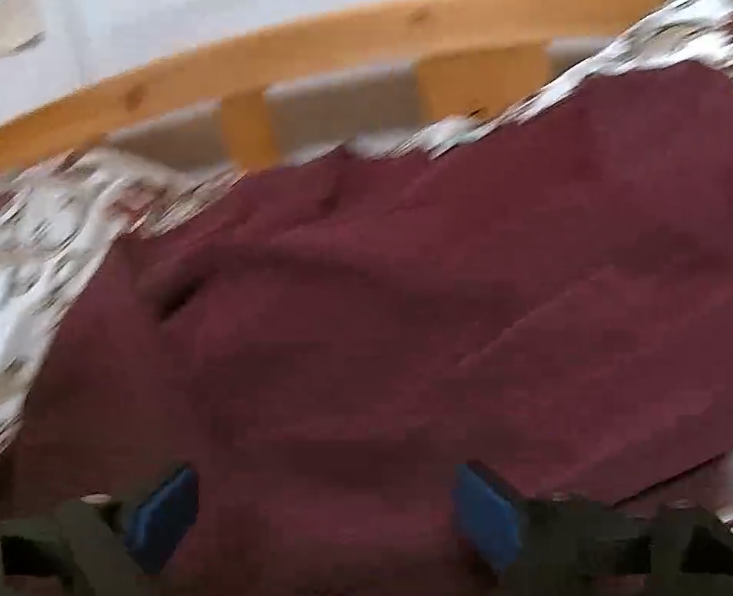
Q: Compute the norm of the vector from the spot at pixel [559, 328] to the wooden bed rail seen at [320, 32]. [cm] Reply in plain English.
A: The wooden bed rail seen at [320, 32] lies at a distance from the spot at pixel [559, 328] of about 35.7 cm.
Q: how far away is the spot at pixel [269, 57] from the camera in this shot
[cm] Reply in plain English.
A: The camera sees the spot at pixel [269, 57] at a depth of 47.6 cm.
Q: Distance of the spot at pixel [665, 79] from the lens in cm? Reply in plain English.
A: The z-distance from the camera to the spot at pixel [665, 79] is 29.6 cm.
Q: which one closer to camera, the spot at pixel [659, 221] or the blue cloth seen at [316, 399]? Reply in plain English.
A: No blue cloth in view, so I can't say.
